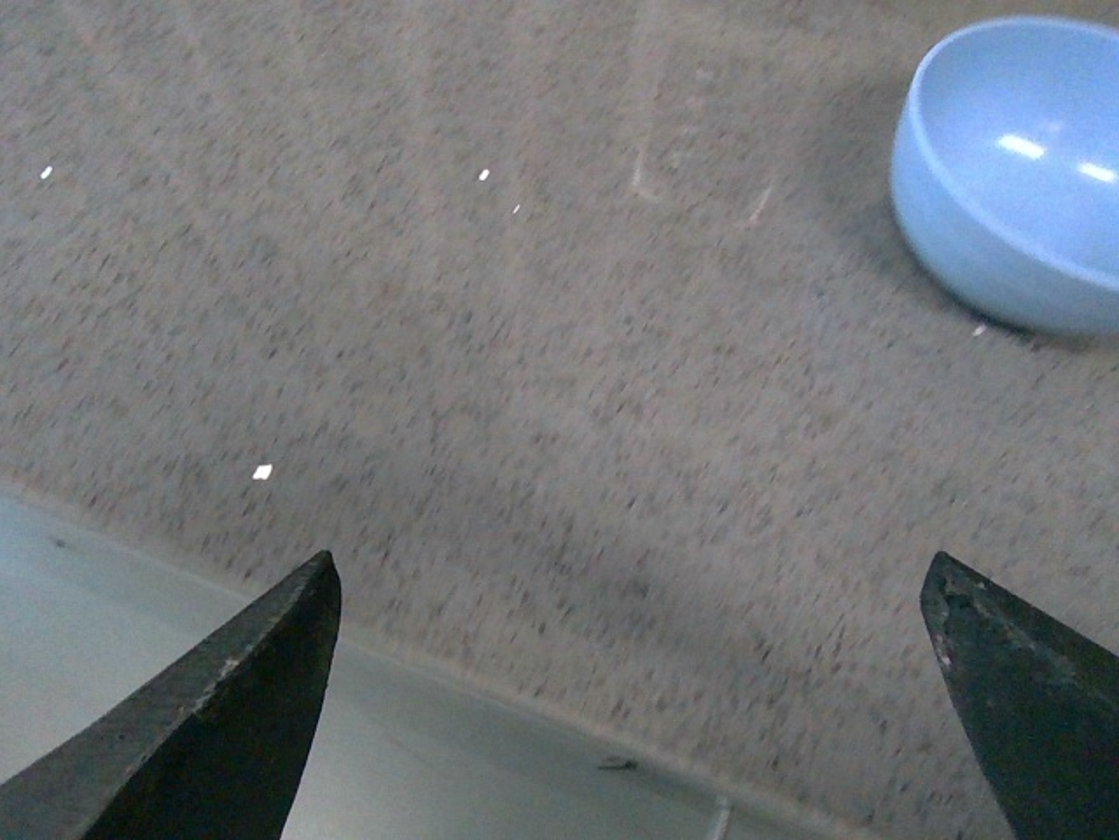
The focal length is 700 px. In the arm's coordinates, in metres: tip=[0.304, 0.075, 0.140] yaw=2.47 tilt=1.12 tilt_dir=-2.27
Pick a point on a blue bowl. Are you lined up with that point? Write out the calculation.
Blue bowl: pixel (1004, 175)
Spot straight below the gripper: (558, 736)
Offset right in the picture ≈ 0.191 m
Offset up in the picture ≈ 0.224 m
Picture right, in the arm's axes = (cos(yaw), sin(yaw)) = (cos(2.47), sin(2.47)) = (-0.783, 0.622)
Picture up, in the arm's axes = (-sin(yaw), cos(yaw)) = (-0.622, -0.783)
Move = offset right * picture right + offset up * picture up = 0.191 * (-0.783, 0.622) + 0.224 * (-0.622, -0.783) = (-0.289, -0.057) m
Target = tip + move = (0.304, 0.075) + (-0.289, -0.057) = (0.015, 0.018) m
Distance to move = sqrt((-0.289)^2 + (-0.057)^2) = 0.295 m
Lined up (within 0.02 m)? 0.295 >= 0.02, so no
